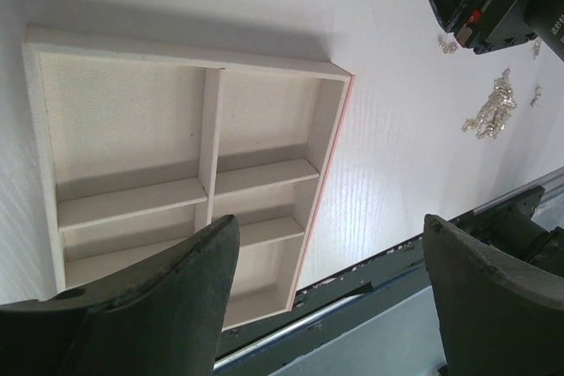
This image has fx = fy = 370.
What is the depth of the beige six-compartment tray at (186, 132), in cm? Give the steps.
True span ~ 16.7 cm
Opposite edges: (40, 166), (319, 200)
Span in the image = sqrt((319 - 40)**2 + (200 - 166)**2) = 281 px
Depth = focal length * true span / span in the image = 370 * 16.7 / 281 = 22.0 cm
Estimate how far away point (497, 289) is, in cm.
8.1
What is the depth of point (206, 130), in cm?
21.9
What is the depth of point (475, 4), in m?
0.186
